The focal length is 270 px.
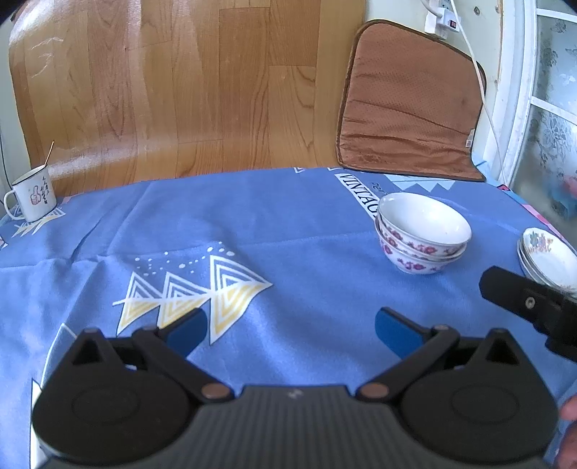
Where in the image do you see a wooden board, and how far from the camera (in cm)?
(162,90), 39.8 cm

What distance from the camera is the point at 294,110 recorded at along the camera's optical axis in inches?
18.71

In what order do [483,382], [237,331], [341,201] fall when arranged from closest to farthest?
[483,382], [237,331], [341,201]

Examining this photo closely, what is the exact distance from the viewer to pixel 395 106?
0.473 metres

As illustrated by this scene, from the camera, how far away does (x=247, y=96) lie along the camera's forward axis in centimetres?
44.2

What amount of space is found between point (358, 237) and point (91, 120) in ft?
1.831

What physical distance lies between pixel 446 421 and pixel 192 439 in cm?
5.3

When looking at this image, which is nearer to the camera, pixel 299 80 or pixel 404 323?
pixel 404 323

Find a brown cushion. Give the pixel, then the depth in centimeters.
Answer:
(408, 105), 47.2 centimeters

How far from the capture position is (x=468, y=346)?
0.078 meters

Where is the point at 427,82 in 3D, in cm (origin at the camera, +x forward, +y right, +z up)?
(43.8, 27.9, 34.8)

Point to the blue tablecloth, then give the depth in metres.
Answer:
(252, 224), 0.311 metres

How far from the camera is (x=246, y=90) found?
0.434 m

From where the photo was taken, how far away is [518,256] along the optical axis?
0.877 feet

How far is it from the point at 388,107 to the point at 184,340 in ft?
1.801

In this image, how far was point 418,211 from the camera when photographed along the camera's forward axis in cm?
25.8

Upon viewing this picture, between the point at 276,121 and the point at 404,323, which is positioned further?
the point at 276,121

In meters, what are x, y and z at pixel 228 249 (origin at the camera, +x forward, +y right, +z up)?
(0.259, -0.065, -0.002)

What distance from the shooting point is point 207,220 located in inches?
12.45

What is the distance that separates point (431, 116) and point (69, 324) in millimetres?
700
